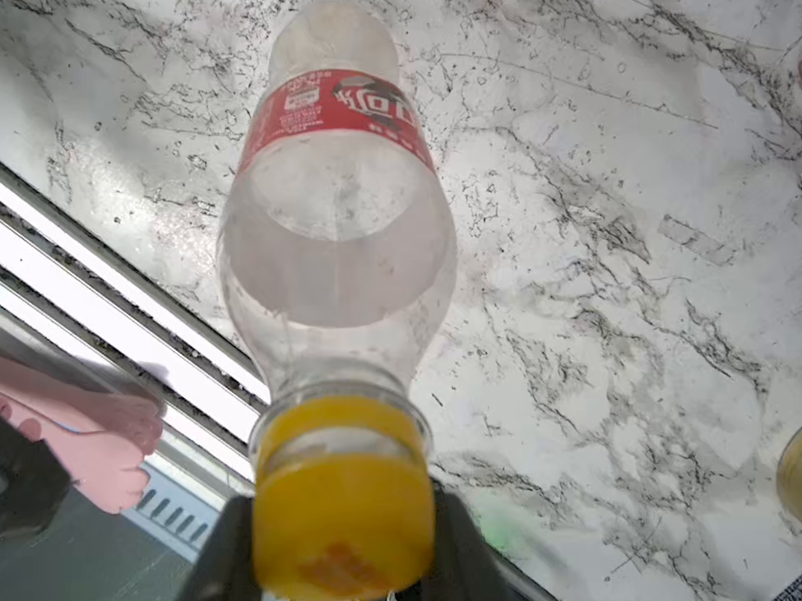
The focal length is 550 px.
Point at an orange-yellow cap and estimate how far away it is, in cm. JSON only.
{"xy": [345, 509], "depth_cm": 7.4}
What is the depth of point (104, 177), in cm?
30.5
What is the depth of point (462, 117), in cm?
31.7
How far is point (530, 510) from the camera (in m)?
0.392
